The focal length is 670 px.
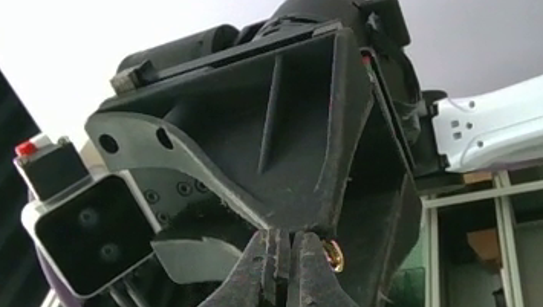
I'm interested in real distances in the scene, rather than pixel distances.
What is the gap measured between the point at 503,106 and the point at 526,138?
1.25 inches

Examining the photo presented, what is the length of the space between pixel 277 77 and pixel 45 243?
0.416ft

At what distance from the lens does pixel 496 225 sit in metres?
2.753

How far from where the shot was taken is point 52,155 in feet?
0.915

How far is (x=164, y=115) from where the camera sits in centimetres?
23.1

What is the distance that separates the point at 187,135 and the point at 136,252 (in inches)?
3.94

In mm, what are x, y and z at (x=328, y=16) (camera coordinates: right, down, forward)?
(25, -60, 291)

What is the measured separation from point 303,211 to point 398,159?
78mm

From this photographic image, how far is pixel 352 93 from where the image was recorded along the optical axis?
18.5 cm

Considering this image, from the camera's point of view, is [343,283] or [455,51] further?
[455,51]

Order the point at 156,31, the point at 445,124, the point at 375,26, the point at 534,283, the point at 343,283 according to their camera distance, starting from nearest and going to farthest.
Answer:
the point at 343,283
the point at 375,26
the point at 445,124
the point at 156,31
the point at 534,283

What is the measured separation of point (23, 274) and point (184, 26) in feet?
6.679

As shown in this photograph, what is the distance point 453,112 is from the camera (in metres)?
0.562

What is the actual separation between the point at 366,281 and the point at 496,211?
276.8 cm

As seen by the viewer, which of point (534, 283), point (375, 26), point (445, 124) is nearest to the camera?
point (375, 26)

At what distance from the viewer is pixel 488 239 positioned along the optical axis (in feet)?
8.928

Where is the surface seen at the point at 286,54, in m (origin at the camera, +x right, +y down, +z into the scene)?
(0.005, -0.031, 0.211)

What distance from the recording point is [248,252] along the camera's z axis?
12.1 centimetres

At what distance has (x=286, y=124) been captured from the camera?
197 mm

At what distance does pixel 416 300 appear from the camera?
2689 mm

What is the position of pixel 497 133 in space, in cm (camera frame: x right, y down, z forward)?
(18.6, -1.6, 53.2)

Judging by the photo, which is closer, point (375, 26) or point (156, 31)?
point (375, 26)
